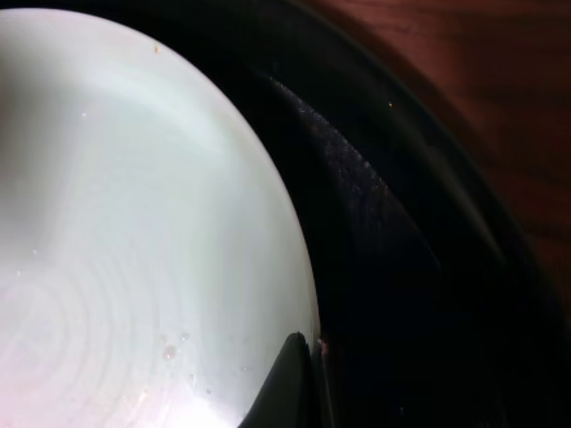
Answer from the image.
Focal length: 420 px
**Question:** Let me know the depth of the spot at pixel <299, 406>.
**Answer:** 0.067 metres.

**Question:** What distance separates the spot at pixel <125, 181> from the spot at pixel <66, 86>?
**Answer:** 0.039 metres.

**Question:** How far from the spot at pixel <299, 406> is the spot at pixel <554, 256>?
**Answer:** 0.082 metres.

